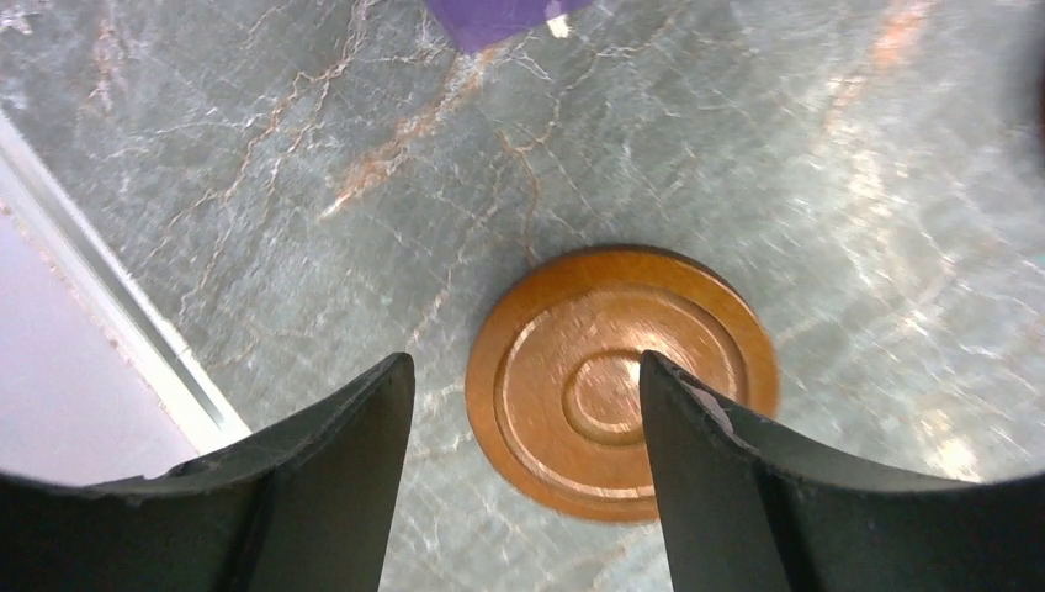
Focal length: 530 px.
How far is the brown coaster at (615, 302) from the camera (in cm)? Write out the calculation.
True size ≈ 10.9 cm
Opposite edges: (502, 474), (722, 281)
Apparent size = sqrt((722 - 502)^2 + (474 - 281)^2) = 293 px
Distance from the camera = focal length * true size / apparent size = 530 * 10.9 / 293 = 19.7 cm
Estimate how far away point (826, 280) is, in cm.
17.7
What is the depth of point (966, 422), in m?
0.189
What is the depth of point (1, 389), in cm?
21.6
